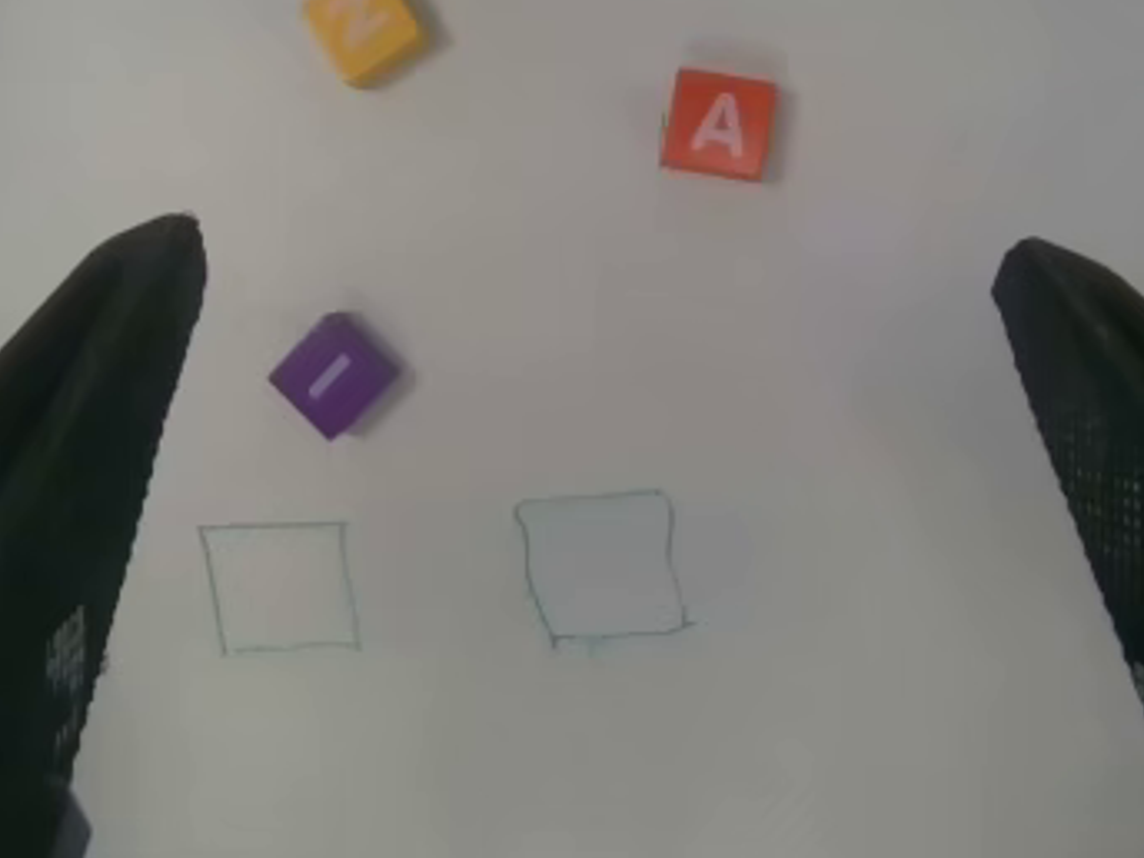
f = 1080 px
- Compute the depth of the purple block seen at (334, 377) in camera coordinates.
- roughly 34.4 cm
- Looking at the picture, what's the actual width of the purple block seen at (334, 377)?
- roughly 3.2 cm
